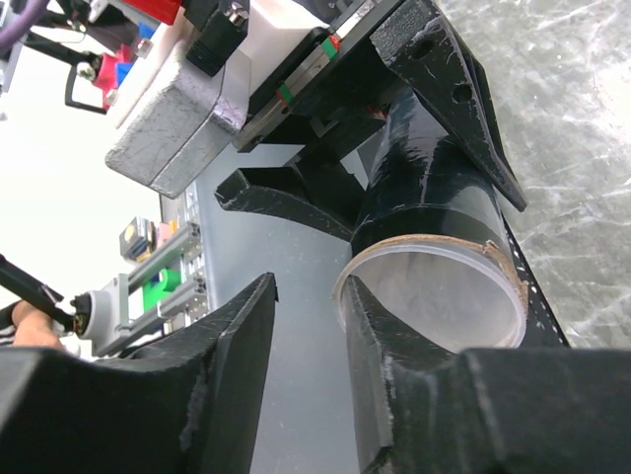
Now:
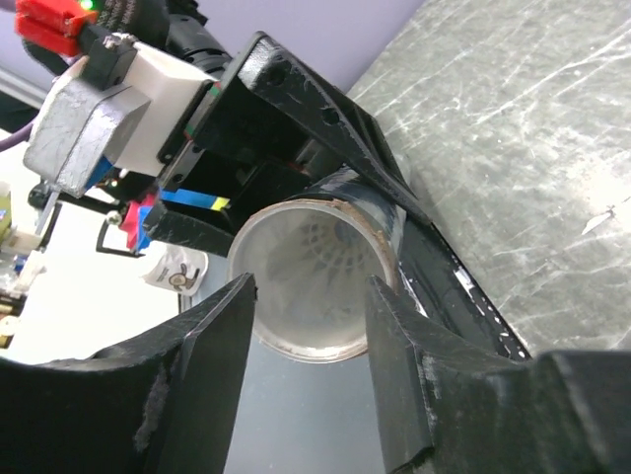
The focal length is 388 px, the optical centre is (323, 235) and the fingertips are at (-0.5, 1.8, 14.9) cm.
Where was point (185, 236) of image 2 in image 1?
[261, 205]
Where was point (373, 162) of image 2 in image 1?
[490, 146]
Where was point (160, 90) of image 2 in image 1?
[261, 44]
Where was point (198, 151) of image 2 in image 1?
[286, 112]
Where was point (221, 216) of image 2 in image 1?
[295, 175]
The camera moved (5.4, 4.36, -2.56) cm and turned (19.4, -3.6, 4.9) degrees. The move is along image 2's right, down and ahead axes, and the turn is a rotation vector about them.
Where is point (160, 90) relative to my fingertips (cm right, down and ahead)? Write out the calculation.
Same point in image 1: (261, 44)
Lens distortion: small
With the camera's turn undone = (261, 44) rotated by (-19.4, 3.6, -4.9) degrees = (281, 194)
Parallax in x = 281 - 160 = 121 px
Pixels from centre = 281 - 323 = -42 px
Depth = (focal length * move right - pixels from centre * move ahead) / parallax = (388 * 5.4 - (-42) * (-2.56)) / 121 = (2095.2 - 107.52) / 121 = 1987.68 / 121 = 16.4 cm
Right of the camera = (x - centre x) * depth / focal length = (160 - 323) * 16.4 / 388 = -6.9 cm
Down from the camera = (y - centre y) * depth / focal length = (90 - 235) * 16.4 / 388 = -6.1 cm
Offset = (right, down, depth) - fingertips = (-6.9, -6.1, 16.4) - (-0.5, 1.8, 14.9) = (-6.4, -7.9, 1.5) cm
Would the fingertips close on that exact spot? no
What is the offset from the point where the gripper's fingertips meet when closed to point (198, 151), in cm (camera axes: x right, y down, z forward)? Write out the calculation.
Same point in image 1: (286, 112)
Lens distortion: small
With the camera's turn undone = (286, 112) rotated by (-19.4, 3.6, -4.9) degrees = (307, 250)
Parallax in x = 307 - 198 = 109 px
Pixels from centre = 307 - 323 = -16 px
Depth = (focal length * move right - pixels from centre * move ahead) / parallax = (388 * 5.4 - (-16) * (-2.56)) / 109 = (2095.2 - 40.96) / 109 = 2054.24 / 109 = 18.8 cm
Right of the camera = (x - centre x) * depth / focal length = (198 - 323) * 18.8 / 388 = -6.1 cm
Down from the camera = (y - centre y) * depth / focal length = (151 - 235) * 18.8 / 388 = -4.1 cm
Offset = (right, down, depth) - fingertips = (-6.1, -4.1, 18.8) - (-0.5, 1.8, 14.9) = (-5.6, -5.9, 3.9) cm
Would the fingertips close on that exact spot? no
